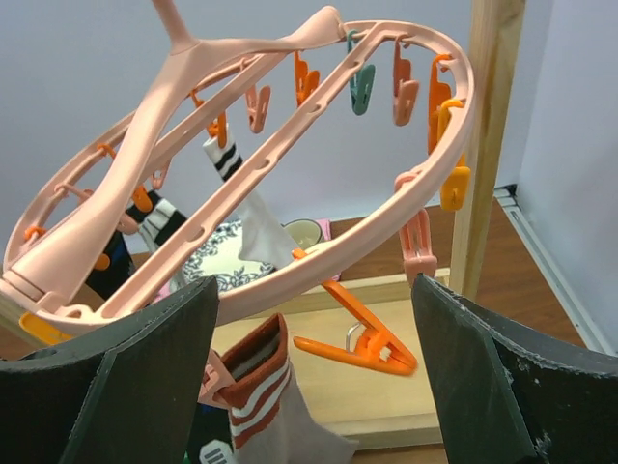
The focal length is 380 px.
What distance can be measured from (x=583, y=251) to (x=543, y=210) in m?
0.14

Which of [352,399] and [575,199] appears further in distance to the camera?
[575,199]

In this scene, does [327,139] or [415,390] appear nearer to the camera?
[415,390]

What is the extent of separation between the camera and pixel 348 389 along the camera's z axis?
0.53 metres

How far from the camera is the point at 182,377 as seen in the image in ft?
0.36

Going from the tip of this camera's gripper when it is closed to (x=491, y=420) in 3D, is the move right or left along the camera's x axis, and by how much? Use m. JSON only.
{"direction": "right", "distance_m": 0.039}

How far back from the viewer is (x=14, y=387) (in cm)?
4.9

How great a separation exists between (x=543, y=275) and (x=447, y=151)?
53.1 cm

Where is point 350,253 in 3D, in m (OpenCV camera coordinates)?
(0.014, 0.007, 0.162)

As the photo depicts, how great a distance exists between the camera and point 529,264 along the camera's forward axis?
0.63m

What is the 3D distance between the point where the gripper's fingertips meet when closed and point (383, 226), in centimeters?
4.3

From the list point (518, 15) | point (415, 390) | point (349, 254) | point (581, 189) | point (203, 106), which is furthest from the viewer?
point (581, 189)

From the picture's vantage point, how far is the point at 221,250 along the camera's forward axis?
31.16 inches

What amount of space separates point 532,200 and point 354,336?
45.6 cm

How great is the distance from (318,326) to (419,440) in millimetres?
228

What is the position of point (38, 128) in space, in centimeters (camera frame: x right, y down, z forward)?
(-52.3, -20.6, 70.4)

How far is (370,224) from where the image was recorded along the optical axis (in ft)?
0.54

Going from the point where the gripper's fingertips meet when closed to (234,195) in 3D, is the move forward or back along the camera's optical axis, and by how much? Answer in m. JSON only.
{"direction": "forward", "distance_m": 0.056}

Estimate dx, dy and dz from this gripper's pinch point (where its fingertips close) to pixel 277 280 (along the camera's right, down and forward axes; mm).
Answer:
(-15, 0, 6)

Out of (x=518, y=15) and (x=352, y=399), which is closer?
(x=518, y=15)

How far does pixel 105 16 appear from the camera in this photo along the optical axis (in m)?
0.58

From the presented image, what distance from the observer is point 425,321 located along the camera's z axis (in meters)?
0.13

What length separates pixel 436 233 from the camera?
72.7 cm

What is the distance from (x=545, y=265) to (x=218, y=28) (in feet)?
2.18

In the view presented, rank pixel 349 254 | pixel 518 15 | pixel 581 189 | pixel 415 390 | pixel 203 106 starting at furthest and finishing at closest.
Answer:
pixel 581 189 > pixel 415 390 > pixel 203 106 > pixel 518 15 > pixel 349 254

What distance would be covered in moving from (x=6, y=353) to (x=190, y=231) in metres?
0.77

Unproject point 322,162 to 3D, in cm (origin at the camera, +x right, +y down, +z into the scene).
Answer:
(1.1, -15.2, 77.1)
